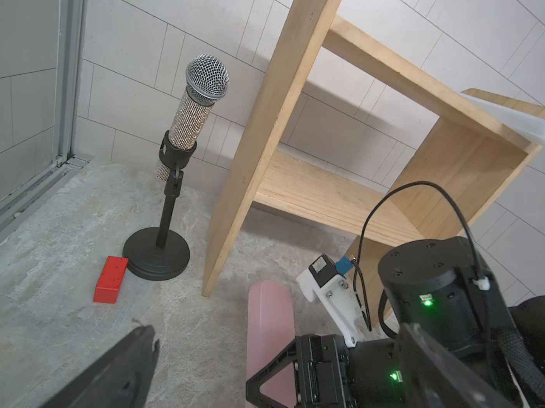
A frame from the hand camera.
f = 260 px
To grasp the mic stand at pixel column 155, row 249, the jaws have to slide left.
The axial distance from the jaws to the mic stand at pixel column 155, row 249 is 29 cm.
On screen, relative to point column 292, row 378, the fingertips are higher.
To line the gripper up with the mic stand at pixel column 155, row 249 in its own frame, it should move 21 cm left and 20 cm down.
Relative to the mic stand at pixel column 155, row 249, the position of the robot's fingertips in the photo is lower.
